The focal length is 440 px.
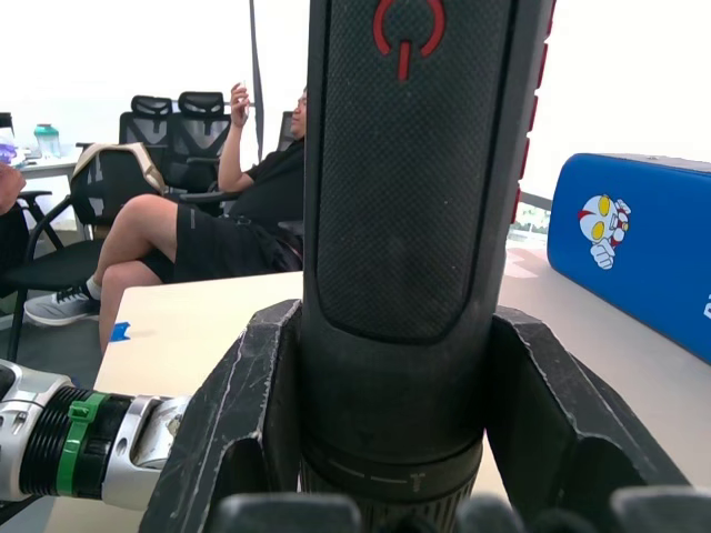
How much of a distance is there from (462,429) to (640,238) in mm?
563

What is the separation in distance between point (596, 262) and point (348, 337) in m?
0.624

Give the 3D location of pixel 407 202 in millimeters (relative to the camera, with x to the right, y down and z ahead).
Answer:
(7, -8, 60)

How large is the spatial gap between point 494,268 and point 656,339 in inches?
21.45

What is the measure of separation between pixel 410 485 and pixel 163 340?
17.84 inches

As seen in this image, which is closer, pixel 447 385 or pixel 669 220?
pixel 447 385

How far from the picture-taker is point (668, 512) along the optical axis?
1.88 inches

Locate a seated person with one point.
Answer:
(228, 242)

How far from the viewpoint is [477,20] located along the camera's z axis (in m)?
0.055

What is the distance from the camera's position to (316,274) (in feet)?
0.225

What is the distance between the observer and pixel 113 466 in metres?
0.221

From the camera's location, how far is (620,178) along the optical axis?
22.32 inches

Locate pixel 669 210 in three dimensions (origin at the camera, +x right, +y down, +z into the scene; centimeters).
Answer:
(35.6, -5.9, 49.5)

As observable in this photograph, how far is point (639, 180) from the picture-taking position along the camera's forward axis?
0.539m

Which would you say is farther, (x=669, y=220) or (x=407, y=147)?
(x=669, y=220)

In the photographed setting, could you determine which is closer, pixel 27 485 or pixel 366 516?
pixel 366 516

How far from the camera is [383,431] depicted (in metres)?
0.072

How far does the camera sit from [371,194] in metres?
0.061
